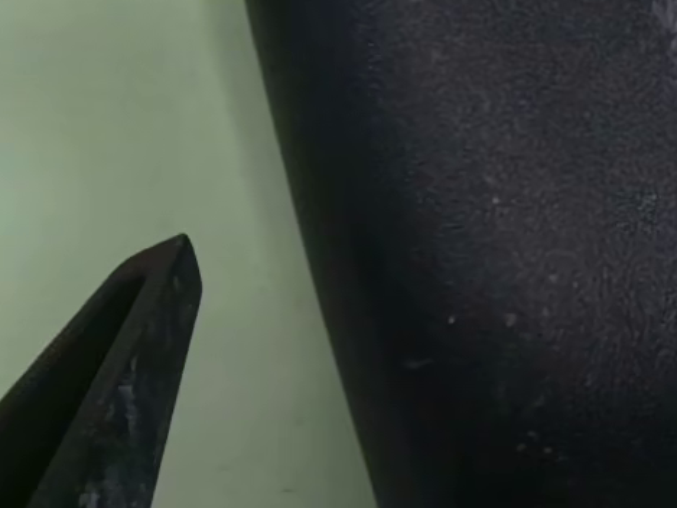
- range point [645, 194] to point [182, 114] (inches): 3.5
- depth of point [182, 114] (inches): 7.0
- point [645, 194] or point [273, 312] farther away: point [273, 312]
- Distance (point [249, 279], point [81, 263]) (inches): 1.2
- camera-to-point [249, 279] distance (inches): 6.8
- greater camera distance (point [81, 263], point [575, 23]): point [81, 263]
